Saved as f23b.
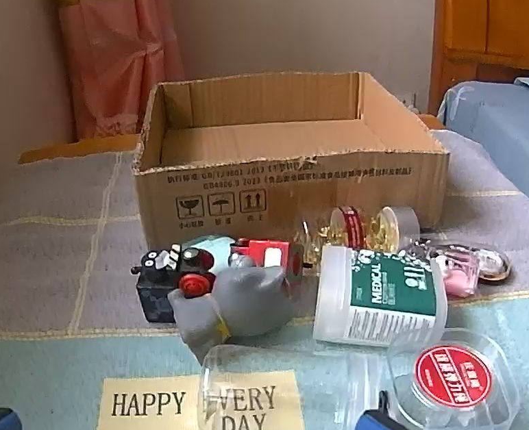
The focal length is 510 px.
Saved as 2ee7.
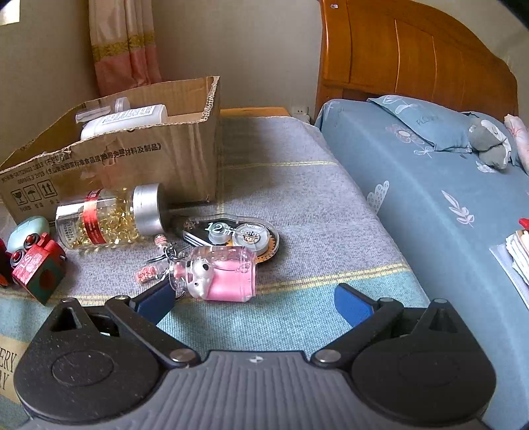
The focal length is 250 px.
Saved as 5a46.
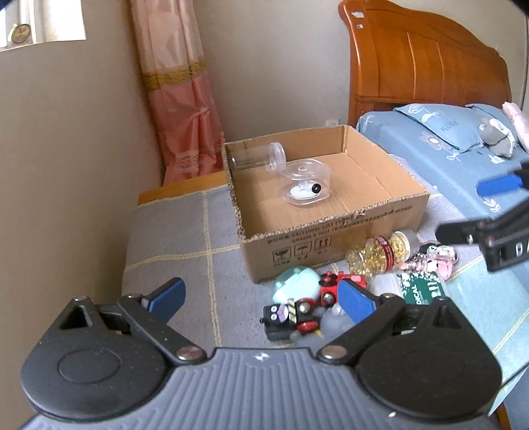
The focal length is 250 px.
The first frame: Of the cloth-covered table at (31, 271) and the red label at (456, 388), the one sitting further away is the cloth-covered table.
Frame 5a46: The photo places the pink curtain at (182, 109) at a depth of seventy-five centimetres.
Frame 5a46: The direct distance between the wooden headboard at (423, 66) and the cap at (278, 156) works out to one hundred twenty-one centimetres.
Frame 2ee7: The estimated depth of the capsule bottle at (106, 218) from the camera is fifteen centimetres.
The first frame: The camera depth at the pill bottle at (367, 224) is thirty-eight centimetres.
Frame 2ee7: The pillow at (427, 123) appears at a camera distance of sixty-four centimetres.
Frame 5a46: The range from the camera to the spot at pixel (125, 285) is twenty-nine centimetres.
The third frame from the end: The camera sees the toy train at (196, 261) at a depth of thirty-two centimetres.
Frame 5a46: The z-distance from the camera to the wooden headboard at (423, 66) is ninety centimetres.
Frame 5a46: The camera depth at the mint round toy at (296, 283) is twenty-six centimetres.
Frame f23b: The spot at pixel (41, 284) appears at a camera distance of thirty-seven centimetres.
